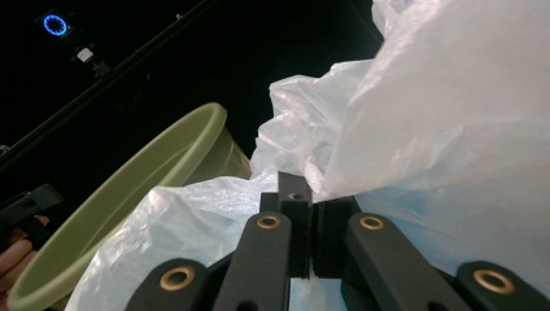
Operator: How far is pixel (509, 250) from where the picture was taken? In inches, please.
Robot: 3.6 inches.
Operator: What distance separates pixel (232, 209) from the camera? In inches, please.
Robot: 5.3 inches.
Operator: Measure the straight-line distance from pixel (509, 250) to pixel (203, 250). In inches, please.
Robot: 4.5 inches.
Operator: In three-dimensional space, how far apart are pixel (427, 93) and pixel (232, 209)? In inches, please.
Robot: 3.7 inches.
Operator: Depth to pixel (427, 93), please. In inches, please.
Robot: 3.5 inches.
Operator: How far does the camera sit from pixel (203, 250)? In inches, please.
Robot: 5.0 inches.
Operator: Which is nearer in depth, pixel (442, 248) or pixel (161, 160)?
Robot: Pixel (442, 248).
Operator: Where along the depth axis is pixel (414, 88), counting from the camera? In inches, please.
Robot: 3.5 inches.
